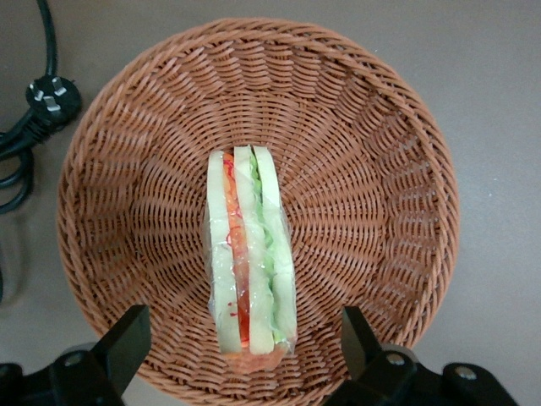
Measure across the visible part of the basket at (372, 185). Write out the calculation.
True size ~ 28.8 cm
Opposite edges: (57, 211), (458, 211)
Size in pixels = 458 - 57 = 401 px
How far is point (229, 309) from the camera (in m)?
0.180
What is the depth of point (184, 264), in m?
0.284
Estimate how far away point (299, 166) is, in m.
0.266
